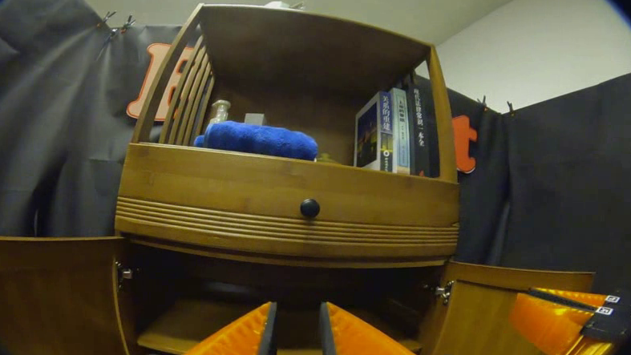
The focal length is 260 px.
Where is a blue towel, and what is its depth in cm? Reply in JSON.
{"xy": [259, 139], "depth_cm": 36.6}
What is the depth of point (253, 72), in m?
0.693
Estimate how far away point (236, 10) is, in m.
0.437
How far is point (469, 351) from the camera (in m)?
0.250
